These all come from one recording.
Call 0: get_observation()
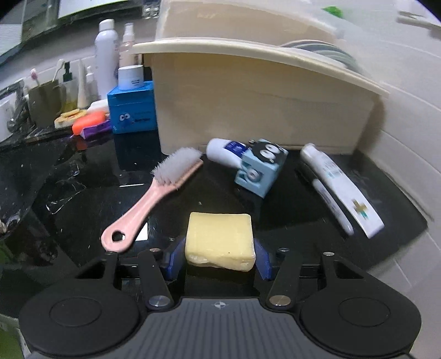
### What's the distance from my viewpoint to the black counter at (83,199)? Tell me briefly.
7.7in.

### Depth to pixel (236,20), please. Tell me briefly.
Depth: 10.9in.

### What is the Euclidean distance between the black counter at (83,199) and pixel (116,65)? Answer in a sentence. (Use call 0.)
I get 13.6in.

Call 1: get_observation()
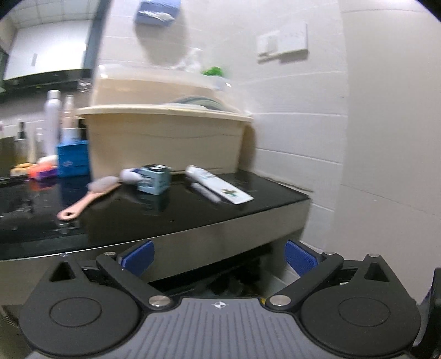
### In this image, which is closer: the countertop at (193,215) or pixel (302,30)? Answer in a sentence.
It's the countertop at (193,215).

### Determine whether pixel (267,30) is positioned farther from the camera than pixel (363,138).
Yep

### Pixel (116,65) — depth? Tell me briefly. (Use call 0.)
About 14.0in.

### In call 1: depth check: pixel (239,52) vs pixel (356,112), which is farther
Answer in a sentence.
Pixel (239,52), it's more distant.

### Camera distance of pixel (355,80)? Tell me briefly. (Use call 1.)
Around 11.7in.

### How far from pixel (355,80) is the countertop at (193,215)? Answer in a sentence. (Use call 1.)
They're about 15.5in apart.

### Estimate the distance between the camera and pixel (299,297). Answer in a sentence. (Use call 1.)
That's 2.4in.

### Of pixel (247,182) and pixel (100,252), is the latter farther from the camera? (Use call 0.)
Nope

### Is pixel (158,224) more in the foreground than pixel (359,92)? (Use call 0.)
Yep

